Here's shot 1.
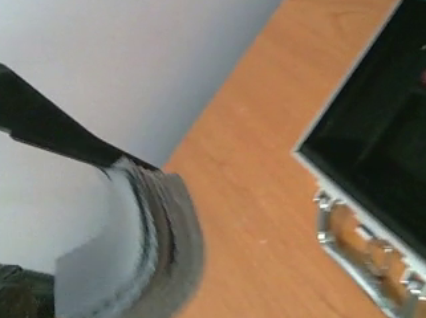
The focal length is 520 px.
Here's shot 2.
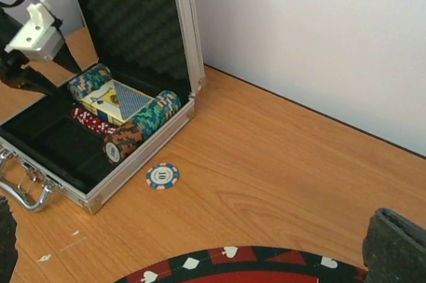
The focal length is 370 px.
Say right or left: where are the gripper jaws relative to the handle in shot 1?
left
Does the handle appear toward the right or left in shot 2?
left
